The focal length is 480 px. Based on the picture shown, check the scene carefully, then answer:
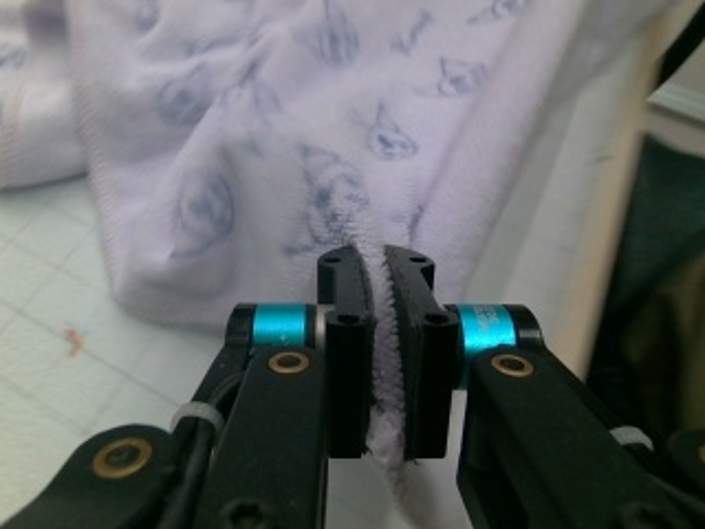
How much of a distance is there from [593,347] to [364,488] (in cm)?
21.0

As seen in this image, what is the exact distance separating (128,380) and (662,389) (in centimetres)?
25.8

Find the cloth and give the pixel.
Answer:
(320, 133)

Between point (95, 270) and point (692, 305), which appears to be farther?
point (692, 305)

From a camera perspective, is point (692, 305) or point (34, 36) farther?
point (692, 305)

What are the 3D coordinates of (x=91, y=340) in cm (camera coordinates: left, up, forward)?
(8.8, -2.6, 15.6)

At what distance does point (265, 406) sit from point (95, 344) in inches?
4.74

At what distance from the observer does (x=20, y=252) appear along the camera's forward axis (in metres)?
0.169

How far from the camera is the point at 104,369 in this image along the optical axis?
0.152 metres

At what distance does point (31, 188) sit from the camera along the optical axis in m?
0.182

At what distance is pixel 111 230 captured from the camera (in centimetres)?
17.0

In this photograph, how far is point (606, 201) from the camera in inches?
8.03

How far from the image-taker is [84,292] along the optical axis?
16.4 cm

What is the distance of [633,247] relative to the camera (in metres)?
0.319

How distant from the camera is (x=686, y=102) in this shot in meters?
1.132

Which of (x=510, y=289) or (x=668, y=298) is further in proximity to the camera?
(x=668, y=298)

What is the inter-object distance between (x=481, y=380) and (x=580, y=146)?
18.3 centimetres

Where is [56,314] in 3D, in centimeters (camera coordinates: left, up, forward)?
(10.3, -1.7, 15.9)
